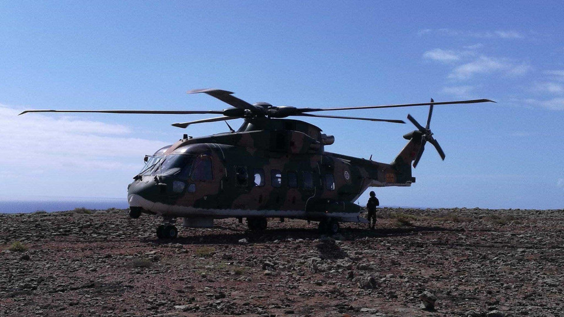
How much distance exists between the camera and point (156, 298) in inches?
319

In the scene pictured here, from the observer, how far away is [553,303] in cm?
825

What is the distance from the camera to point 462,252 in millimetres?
14469

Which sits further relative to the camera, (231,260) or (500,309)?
(231,260)

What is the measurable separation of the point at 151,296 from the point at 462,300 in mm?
4920

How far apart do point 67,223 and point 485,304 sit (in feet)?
56.0

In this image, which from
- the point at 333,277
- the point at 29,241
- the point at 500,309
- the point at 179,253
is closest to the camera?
the point at 500,309

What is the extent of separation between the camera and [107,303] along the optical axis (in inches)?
305

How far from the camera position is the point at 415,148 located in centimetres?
2709

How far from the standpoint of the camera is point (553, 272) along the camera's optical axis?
11.4 metres

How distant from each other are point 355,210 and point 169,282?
13.7 meters

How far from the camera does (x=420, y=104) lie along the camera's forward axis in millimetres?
16984

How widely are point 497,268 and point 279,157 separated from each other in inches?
404

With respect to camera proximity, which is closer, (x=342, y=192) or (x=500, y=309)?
(x=500, y=309)

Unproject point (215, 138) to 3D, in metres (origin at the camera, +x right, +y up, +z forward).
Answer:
(-2.41, 0.73, 19.08)

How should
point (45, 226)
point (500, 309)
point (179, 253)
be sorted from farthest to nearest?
point (45, 226) → point (179, 253) → point (500, 309)

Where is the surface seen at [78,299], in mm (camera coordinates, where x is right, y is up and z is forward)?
(-3097, -2141, 8047)

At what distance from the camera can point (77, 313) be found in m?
7.18

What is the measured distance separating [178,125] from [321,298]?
14.4m

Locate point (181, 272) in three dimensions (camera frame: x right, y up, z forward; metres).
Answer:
(-1.96, -2.23, 10.34)

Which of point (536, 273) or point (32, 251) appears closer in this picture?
point (536, 273)

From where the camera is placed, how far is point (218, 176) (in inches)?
719

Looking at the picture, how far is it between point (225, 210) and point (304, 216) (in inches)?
158
